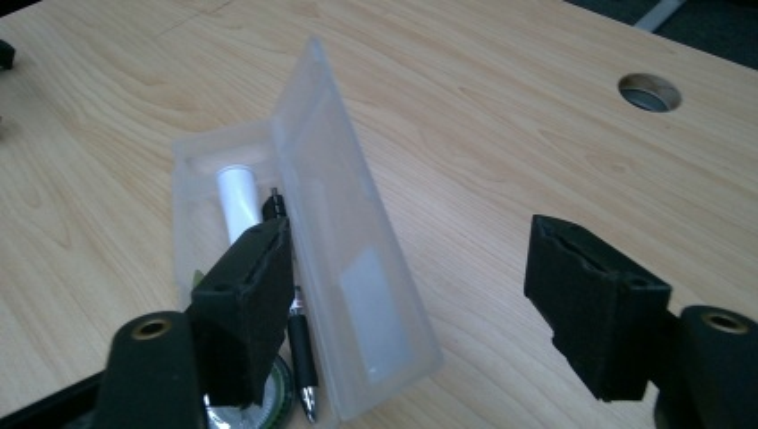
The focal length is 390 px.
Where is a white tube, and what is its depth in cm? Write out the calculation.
Location: (240, 197)
Edge pixels: (222, 206), (255, 198)
Span in pixels = √((255 − 222)² + (206 − 198)²) = 34 px
Real span ≈ 2.2 cm
Depth = focal length × real span ÷ span in pixels = 390 × 2.2 ÷ 34 = 25.2 cm
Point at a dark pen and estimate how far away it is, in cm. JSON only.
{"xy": [299, 336], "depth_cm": 21.5}
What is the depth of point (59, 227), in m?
0.259
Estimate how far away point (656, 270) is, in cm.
23.7
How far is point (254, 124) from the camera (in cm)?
30.8
